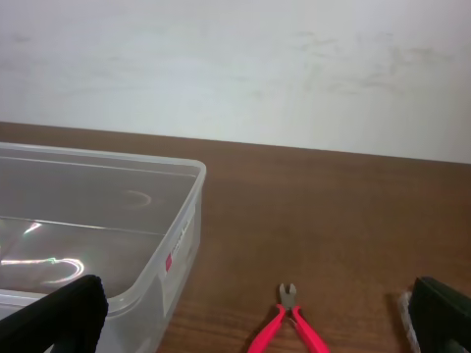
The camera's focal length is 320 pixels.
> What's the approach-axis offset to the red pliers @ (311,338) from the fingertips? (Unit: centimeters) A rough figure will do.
The red pliers @ (311,338): 11 centimeters.
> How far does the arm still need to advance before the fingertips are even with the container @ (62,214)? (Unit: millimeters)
254 millimeters along the approach axis.
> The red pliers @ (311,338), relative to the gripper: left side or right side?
Confirmed: right.
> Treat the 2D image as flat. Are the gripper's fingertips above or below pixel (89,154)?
In the 2D image, the gripper's fingertips are below pixel (89,154).
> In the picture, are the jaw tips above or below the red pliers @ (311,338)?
In the picture, the jaw tips are above the red pliers @ (311,338).
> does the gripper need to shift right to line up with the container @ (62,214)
no
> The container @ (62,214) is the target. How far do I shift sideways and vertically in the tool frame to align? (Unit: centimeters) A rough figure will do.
Shift 24 centimeters left and 13 centimeters down.
